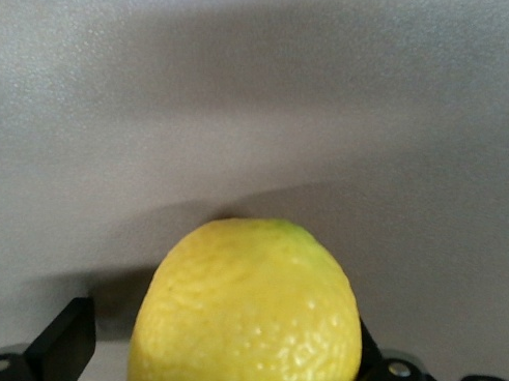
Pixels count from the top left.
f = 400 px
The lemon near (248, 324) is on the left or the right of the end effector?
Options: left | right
right

